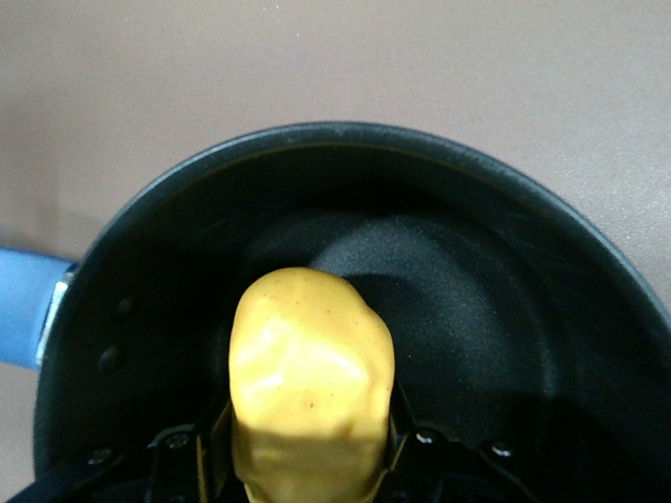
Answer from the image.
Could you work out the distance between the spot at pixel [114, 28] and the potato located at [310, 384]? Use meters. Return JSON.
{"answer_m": 0.209}
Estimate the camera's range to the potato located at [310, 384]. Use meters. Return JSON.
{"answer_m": 0.125}
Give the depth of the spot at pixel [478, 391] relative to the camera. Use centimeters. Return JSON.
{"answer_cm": 16.7}
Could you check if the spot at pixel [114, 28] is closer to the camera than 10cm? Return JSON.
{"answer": false}
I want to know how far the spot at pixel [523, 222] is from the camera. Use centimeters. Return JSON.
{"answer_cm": 9.9}
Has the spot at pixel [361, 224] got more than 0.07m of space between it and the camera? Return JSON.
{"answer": true}
